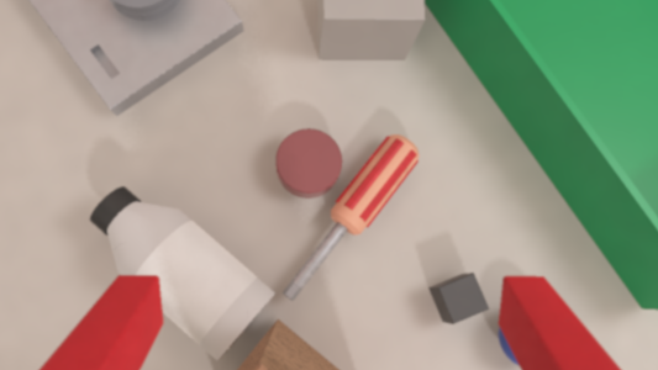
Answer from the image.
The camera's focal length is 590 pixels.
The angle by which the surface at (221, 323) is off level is 13°.
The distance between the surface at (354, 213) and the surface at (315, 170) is 3.9 centimeters.
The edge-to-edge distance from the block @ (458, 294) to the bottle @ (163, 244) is 10.4 centimeters.
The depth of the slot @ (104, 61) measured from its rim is 0.7 centimeters.
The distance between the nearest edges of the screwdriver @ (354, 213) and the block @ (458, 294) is 5.8 centimeters.
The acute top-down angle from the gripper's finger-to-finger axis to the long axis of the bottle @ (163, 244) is 40°.
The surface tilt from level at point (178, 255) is 14°.
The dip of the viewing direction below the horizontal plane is 79°.
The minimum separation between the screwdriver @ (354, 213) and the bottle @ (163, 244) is 0.6 centimeters.
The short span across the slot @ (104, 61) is 0.7 centimeters.
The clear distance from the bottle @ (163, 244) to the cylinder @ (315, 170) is 5.7 centimeters.
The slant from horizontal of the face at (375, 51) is 90°.
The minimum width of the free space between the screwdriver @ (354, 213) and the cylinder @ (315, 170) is 0.8 centimeters.
